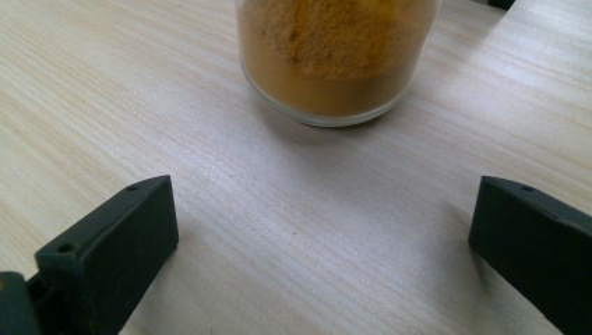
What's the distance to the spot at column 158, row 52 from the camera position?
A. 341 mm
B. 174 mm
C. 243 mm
B.
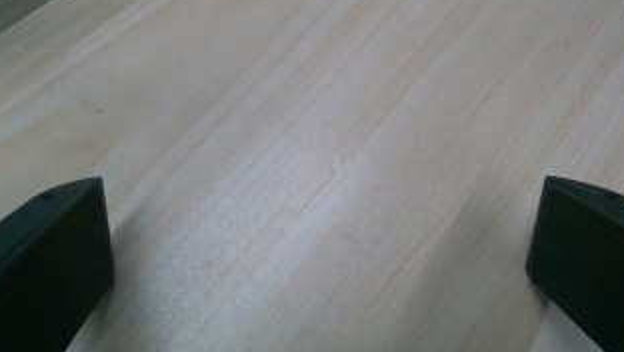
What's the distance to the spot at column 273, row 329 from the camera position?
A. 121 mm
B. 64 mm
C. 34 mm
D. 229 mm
A.
